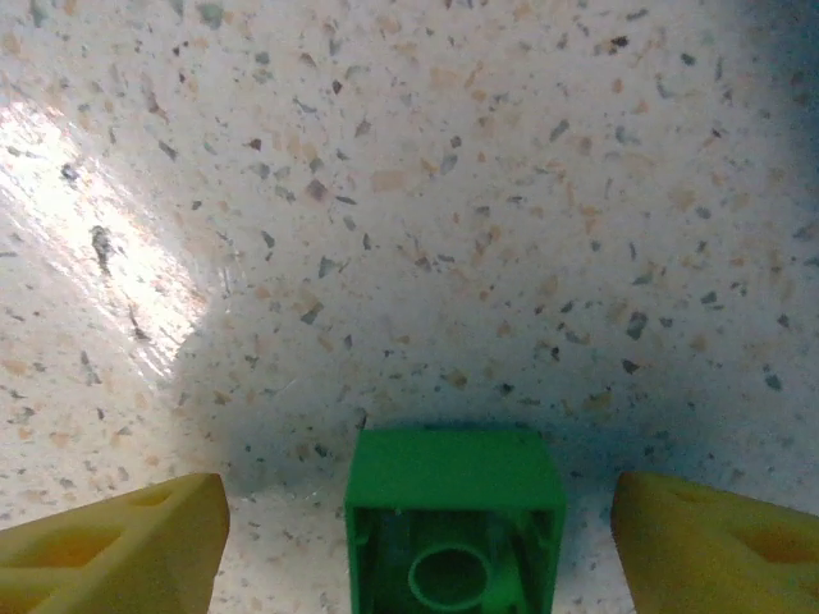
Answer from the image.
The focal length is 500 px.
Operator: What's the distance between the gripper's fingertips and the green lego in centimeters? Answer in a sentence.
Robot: I estimate 0.8cm.
